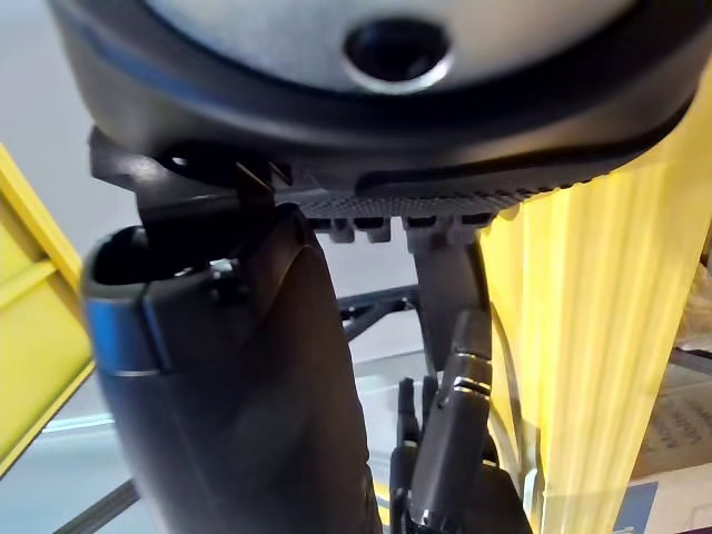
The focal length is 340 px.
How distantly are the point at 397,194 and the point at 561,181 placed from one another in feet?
0.10

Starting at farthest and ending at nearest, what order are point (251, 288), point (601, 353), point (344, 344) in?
1. point (601, 353)
2. point (344, 344)
3. point (251, 288)

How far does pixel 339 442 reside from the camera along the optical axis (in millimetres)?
77

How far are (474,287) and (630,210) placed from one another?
7.3 cm

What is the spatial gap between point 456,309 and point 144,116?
153 mm

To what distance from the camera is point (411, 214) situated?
3.36 inches

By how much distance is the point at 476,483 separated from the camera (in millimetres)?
199

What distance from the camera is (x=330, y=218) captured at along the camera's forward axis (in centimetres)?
9.6

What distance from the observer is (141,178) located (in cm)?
6.0

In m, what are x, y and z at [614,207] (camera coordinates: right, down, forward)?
(0.078, -0.020, 0.104)

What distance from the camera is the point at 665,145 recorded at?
0.306 ft

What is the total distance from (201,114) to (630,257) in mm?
132

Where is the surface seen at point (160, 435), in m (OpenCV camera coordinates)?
(-0.033, 0.027, 0.055)

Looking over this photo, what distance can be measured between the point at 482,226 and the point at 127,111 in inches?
3.30

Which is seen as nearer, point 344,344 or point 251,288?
point 251,288

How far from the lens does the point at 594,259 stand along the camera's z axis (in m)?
0.11

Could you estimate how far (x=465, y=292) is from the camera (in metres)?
0.17

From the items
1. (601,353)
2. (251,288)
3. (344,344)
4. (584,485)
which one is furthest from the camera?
(584,485)

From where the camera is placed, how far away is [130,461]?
2.38 inches

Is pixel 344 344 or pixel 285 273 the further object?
pixel 344 344

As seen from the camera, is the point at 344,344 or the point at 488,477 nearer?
the point at 344,344

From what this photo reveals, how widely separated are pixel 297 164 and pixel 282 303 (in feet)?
0.08

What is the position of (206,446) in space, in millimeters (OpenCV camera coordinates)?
(-26, 29, 56)
